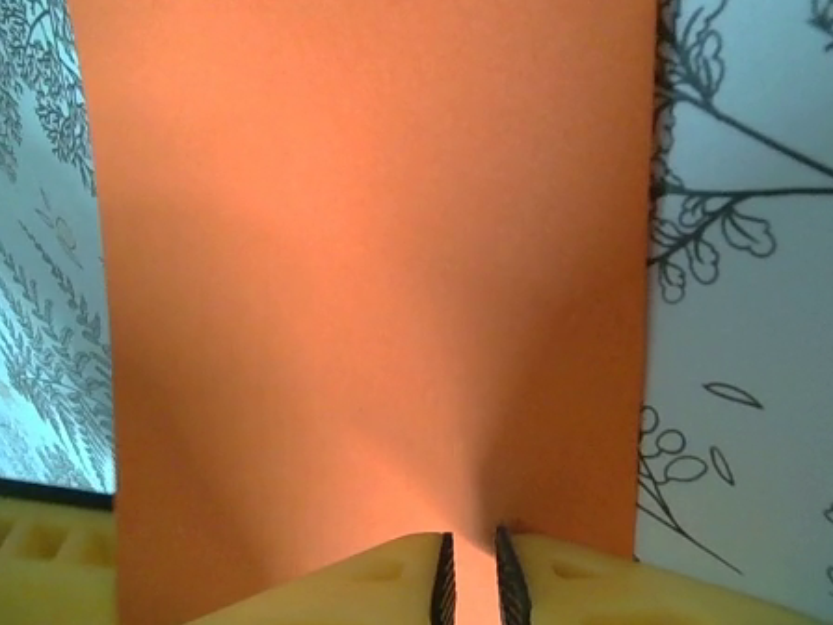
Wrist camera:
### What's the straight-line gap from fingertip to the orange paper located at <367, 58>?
2.5 in

